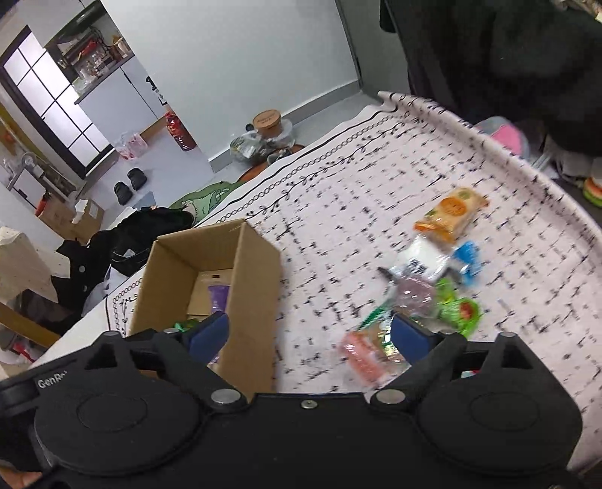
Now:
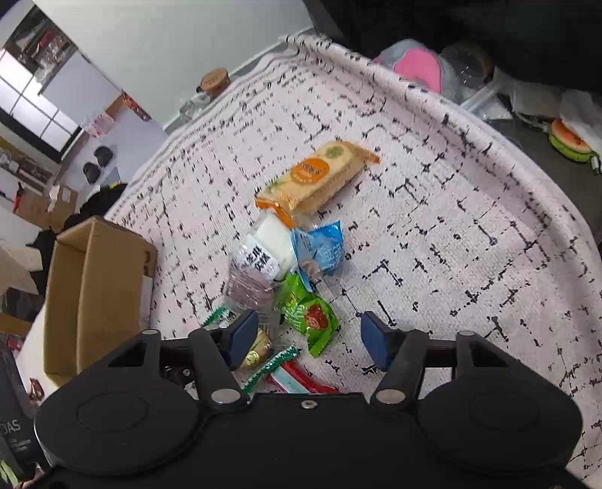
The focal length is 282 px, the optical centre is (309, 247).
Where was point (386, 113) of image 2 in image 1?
[485, 170]
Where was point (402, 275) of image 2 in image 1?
[513, 281]
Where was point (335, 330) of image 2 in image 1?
[476, 321]
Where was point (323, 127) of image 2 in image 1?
[440, 176]
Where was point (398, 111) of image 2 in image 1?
[494, 170]
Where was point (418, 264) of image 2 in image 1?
[522, 274]
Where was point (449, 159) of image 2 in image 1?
[531, 206]
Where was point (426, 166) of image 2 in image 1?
[517, 210]
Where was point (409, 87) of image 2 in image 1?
[510, 154]
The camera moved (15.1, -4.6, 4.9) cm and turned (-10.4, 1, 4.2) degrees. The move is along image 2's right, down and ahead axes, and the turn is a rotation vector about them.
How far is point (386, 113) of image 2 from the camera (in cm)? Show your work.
In image 1: (485, 170)
Lens distortion: too large to triangulate
Estimated depth ≈ 25.6 cm
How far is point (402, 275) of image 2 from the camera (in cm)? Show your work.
In image 1: (513, 281)
Lens distortion: too large to triangulate
Estimated depth ≈ 20.5 cm
